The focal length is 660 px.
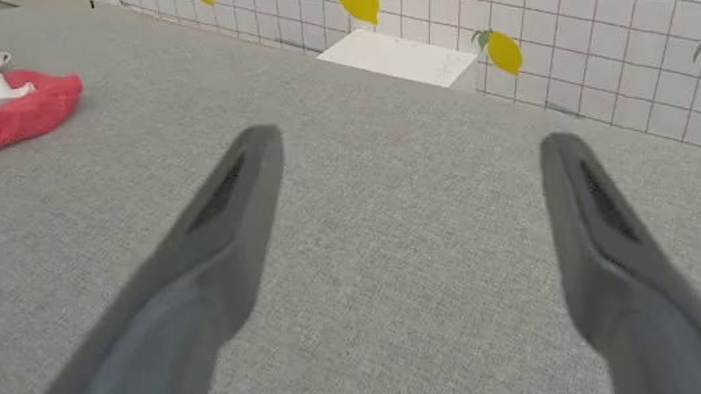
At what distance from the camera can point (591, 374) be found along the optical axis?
0.854 ft

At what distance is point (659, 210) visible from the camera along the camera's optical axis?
33.6 centimetres

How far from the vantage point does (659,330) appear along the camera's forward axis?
0.072 m

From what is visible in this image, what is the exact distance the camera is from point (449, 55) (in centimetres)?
97.5

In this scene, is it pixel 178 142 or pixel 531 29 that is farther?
pixel 531 29

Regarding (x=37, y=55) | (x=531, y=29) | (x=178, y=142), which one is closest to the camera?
(x=178, y=142)

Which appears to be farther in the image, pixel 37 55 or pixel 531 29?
pixel 531 29

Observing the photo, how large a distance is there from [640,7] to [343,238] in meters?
0.662

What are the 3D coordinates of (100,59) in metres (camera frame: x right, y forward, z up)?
(-0.195, 0.511, 0.108)

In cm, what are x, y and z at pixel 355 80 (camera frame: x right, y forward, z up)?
(0.4, 47.0, 8.5)

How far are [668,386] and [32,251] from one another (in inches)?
12.73

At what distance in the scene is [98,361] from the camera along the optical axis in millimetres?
69

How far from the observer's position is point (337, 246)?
322 mm

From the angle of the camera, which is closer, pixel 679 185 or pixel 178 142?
pixel 679 185

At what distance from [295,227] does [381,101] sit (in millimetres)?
142

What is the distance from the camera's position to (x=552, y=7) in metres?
0.864

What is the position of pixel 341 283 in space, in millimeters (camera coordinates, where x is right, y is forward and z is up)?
(-3, 304, -38)

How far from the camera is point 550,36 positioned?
89.0 cm

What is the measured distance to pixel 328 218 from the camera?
1.110 feet

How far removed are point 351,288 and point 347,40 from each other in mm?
788

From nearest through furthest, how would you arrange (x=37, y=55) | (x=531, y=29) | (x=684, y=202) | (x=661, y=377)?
(x=661, y=377) → (x=684, y=202) → (x=37, y=55) → (x=531, y=29)

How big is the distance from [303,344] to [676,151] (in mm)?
259
